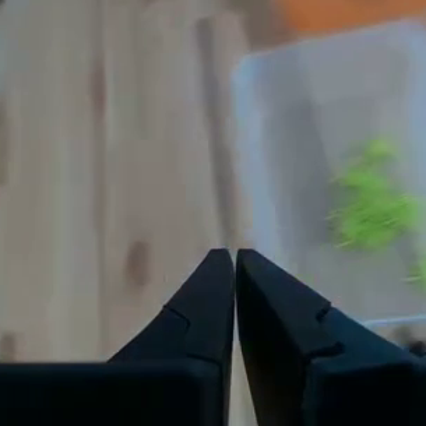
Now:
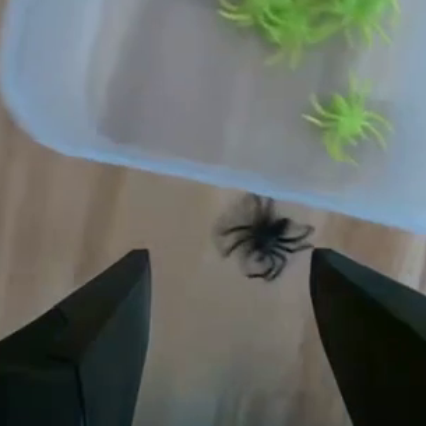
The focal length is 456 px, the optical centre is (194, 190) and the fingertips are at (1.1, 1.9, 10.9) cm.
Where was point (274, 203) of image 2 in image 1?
[409, 330]
